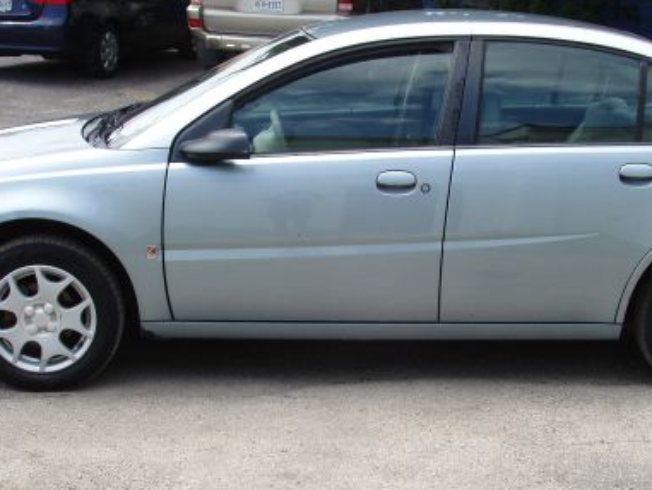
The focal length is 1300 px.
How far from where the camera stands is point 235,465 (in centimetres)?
481

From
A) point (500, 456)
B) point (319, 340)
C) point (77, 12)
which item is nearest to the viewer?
point (500, 456)

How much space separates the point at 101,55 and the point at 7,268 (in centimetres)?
975

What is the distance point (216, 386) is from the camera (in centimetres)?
570

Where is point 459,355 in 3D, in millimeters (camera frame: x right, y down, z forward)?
(639, 529, 6189)

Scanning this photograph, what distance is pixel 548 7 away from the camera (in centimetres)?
1856

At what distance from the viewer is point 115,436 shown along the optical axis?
509cm

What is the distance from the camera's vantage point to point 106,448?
4.96 metres

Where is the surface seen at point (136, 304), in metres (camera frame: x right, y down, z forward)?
(-0.81, 0.25, 5.57)

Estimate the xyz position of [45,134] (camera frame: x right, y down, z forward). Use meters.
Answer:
(-1.30, -0.51, 6.13)

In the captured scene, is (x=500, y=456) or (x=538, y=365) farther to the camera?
(x=538, y=365)

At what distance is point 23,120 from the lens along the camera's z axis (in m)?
12.3

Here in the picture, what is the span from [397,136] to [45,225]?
5.04 feet

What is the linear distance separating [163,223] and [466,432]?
152cm

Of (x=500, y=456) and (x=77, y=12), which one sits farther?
(x=77, y=12)

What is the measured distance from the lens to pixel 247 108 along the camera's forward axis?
5607 mm

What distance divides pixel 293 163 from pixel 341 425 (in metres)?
1.12

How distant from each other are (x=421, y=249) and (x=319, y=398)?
778 mm

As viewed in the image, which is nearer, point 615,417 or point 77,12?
point 615,417

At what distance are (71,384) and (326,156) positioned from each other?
1.45 m

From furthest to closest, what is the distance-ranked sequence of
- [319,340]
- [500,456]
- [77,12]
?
[77,12] > [319,340] > [500,456]

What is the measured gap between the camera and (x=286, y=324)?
5.58 meters

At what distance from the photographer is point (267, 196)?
17.9ft
